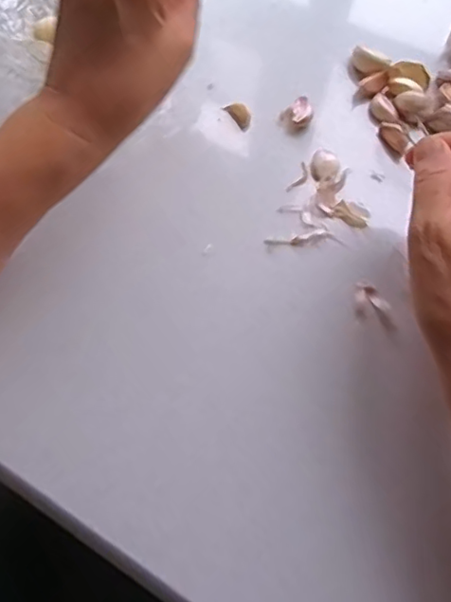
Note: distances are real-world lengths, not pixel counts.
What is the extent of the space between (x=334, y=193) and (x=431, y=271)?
0.367 ft

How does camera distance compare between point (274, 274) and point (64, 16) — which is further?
point (274, 274)

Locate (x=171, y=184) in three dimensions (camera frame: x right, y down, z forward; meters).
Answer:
(-0.035, -0.076, 0.371)

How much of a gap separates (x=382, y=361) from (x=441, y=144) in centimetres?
12.1

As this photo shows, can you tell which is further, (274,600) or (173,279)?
(173,279)

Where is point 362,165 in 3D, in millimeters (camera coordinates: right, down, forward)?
(90, -91, 382)

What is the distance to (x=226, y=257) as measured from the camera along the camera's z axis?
0.357m

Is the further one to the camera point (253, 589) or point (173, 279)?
point (173, 279)

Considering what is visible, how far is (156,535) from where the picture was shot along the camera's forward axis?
12.33 inches

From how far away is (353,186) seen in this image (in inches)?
14.77

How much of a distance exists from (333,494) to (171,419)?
87 millimetres

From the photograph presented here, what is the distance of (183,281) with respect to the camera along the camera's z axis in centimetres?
35.2

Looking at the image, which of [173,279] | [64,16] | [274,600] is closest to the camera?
[64,16]

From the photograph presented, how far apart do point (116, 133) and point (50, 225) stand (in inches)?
3.59

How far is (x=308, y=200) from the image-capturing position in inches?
14.51

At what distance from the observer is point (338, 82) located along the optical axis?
1.308 feet

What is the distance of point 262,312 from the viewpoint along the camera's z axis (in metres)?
0.348

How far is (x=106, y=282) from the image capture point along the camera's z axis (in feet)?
1.142

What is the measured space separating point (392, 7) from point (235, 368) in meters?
0.866

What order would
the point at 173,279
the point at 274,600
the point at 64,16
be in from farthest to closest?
1. the point at 173,279
2. the point at 274,600
3. the point at 64,16

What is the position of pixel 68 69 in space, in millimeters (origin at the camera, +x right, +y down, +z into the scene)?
(-79, -115, 272)

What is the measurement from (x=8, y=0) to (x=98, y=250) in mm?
221

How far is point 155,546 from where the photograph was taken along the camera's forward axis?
1.023 ft
